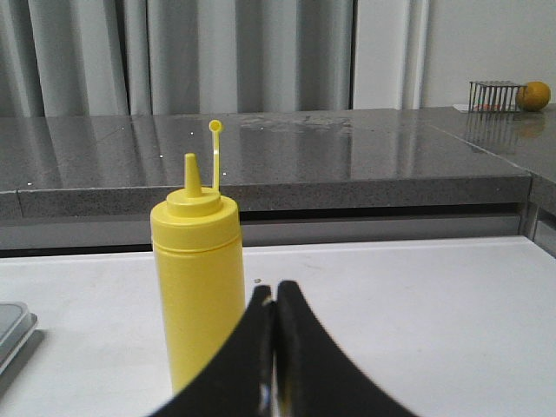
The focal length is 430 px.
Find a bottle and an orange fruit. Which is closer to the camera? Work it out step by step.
Bottle: pixel (195, 229), depth: about 28.1 cm
Orange fruit: pixel (533, 95), depth: about 102.6 cm
Depths: 28.1 < 102.6
Closer: bottle
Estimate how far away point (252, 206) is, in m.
0.579
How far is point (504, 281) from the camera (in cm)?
51.0
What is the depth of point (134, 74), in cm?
110.8
